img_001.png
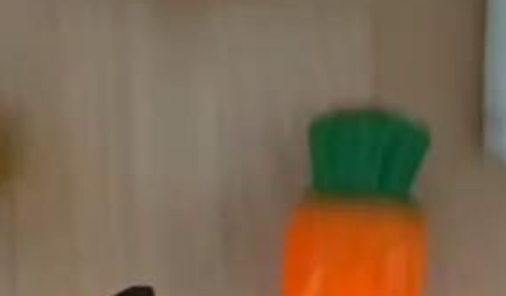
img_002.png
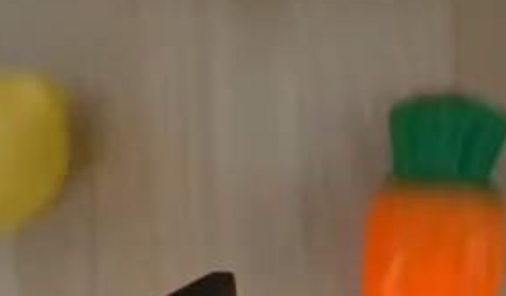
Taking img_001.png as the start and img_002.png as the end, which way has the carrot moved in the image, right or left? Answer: right
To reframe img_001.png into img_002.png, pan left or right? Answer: left
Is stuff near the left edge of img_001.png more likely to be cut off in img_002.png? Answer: no
